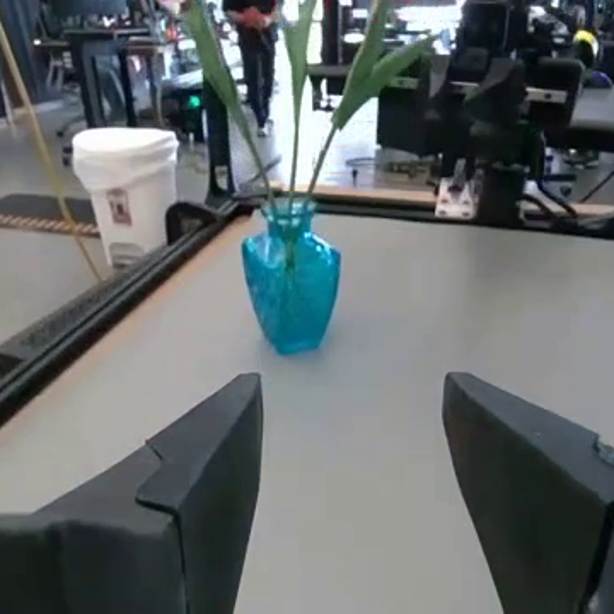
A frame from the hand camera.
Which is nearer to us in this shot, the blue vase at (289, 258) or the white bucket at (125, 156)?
It looks like the blue vase is nearer.

